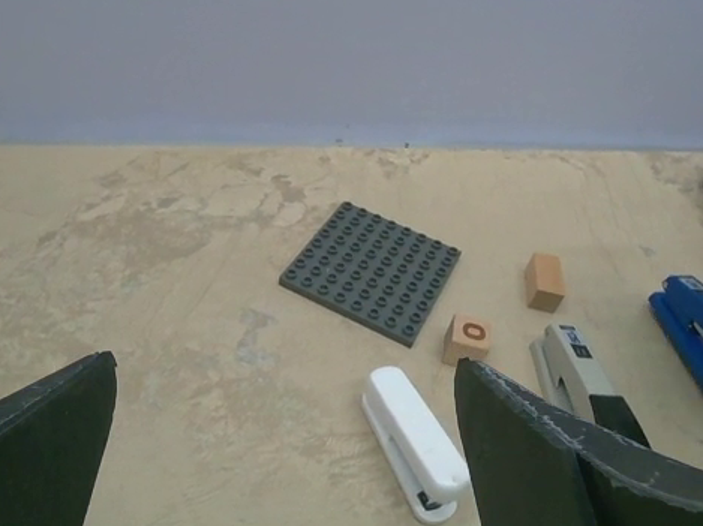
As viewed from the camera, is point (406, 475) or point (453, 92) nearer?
point (406, 475)

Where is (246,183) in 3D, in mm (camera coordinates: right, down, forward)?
(-110, -82, 605)

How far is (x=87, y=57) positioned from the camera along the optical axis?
58.3 centimetres

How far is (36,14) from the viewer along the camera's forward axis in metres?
0.545

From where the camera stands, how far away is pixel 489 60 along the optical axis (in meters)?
0.674

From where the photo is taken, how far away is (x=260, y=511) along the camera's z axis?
1.224 feet

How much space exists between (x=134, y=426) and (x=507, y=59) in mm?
552

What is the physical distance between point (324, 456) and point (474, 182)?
379 millimetres

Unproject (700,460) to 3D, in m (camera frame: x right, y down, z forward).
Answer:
(0.267, 0.151, 0.455)

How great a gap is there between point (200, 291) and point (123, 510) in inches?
7.51

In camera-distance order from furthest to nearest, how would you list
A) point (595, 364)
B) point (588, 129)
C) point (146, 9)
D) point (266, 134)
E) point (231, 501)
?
point (588, 129) → point (266, 134) → point (146, 9) → point (595, 364) → point (231, 501)

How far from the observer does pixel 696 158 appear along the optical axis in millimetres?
779

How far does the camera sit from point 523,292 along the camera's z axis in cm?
55.4

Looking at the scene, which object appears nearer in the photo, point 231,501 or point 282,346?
point 231,501

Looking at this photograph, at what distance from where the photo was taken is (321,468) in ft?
1.316

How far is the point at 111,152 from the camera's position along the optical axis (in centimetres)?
60.8

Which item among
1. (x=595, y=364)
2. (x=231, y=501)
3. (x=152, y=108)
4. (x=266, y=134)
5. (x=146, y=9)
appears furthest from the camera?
(x=266, y=134)

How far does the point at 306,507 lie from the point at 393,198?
1.122ft

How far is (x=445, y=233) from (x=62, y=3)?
43.4 cm

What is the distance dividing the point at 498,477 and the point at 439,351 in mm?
378

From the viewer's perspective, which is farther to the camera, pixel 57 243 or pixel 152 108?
pixel 152 108

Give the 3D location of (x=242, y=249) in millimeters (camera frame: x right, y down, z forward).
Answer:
(-101, -12, 536)

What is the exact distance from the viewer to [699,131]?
2.657 ft
